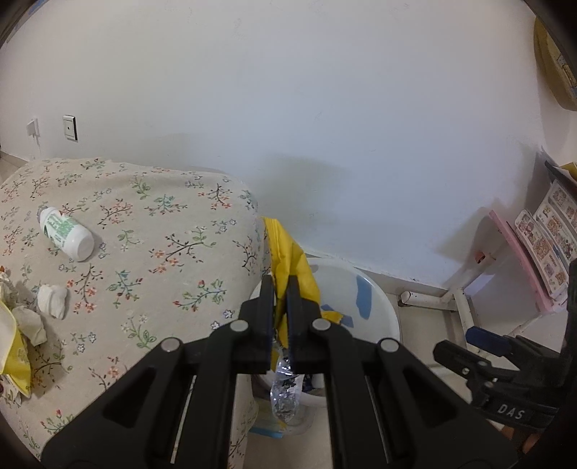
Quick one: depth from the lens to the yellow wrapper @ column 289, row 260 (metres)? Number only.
0.129

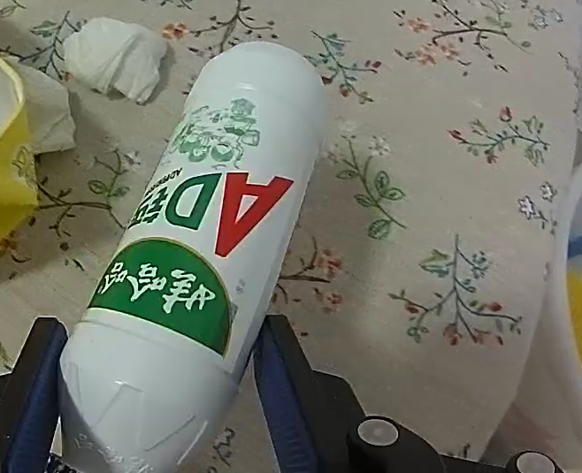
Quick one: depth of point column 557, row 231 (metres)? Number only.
0.228

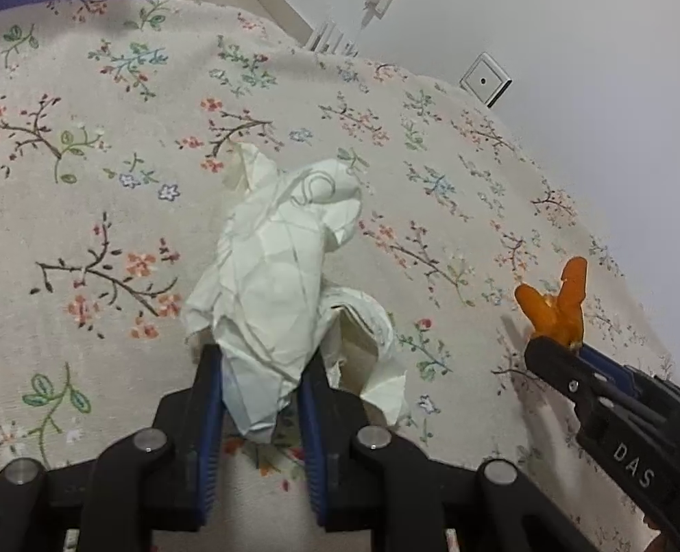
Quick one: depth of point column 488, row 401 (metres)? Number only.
0.193

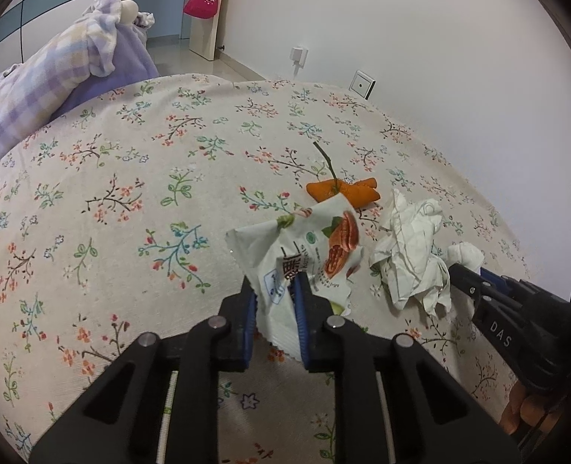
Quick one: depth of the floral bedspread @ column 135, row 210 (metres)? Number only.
0.137

